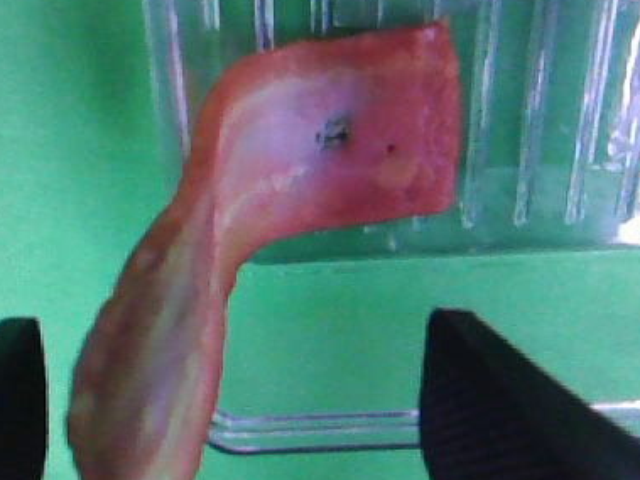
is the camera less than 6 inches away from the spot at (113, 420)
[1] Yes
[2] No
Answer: 1
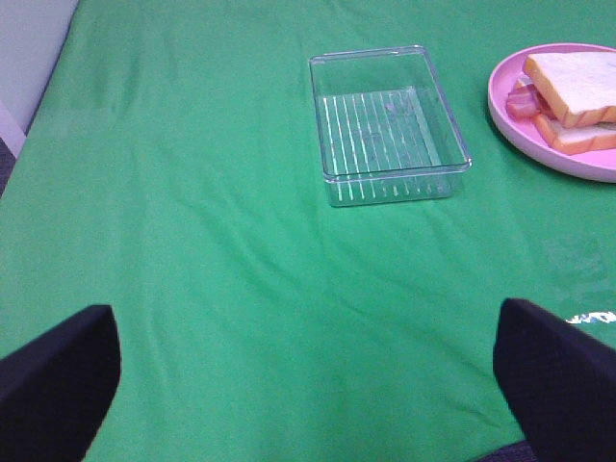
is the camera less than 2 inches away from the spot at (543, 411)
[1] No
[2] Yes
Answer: 1
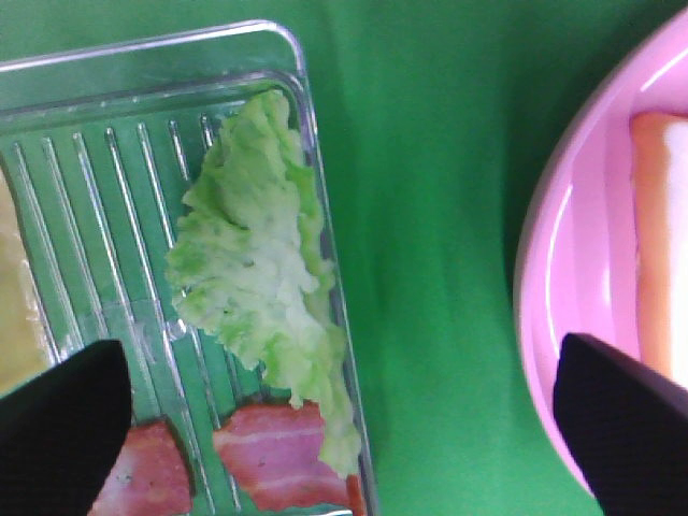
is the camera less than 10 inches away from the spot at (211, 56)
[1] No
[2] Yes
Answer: 2
